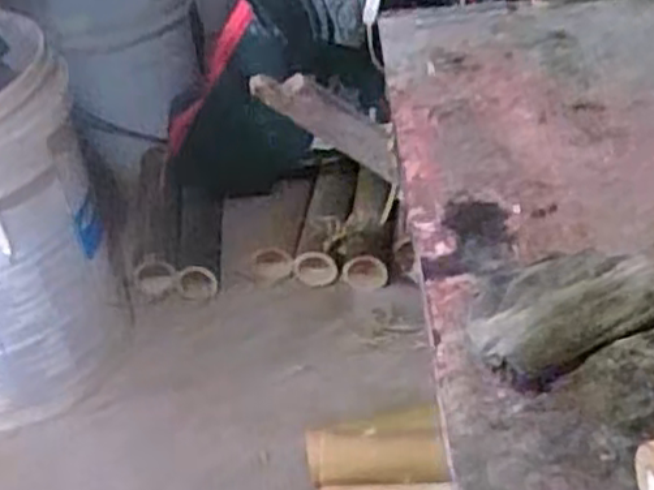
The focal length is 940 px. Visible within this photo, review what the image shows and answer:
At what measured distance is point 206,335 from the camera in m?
1.524

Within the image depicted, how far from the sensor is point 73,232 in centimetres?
129.8

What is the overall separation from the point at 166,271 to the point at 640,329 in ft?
3.405

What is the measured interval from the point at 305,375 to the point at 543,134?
0.641 metres

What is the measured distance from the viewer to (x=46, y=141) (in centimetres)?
118.3

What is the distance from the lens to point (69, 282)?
1.307 meters

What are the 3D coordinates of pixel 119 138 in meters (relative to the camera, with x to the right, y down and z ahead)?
(-0.400, -0.203, 1.866)

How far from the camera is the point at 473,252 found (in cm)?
74.6

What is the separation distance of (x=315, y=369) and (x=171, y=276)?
310mm

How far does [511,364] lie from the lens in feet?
1.974

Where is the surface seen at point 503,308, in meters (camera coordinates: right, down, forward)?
(0.125, 0.045, 0.662)

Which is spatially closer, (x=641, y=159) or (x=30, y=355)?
(x=641, y=159)

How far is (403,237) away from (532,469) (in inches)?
39.44

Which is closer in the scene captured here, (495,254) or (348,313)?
(495,254)

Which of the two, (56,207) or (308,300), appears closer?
(56,207)

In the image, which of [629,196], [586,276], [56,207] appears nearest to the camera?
[586,276]

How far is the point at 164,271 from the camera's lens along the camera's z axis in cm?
156.2

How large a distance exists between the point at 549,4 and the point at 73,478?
878 millimetres

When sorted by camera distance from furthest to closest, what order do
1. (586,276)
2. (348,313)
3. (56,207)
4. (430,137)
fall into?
(348,313) → (56,207) → (430,137) → (586,276)

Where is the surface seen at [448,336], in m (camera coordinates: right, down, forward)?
(0.087, 0.066, 0.668)

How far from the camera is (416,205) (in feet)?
2.703

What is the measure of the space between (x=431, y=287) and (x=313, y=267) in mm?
860

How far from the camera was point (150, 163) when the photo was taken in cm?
186.5
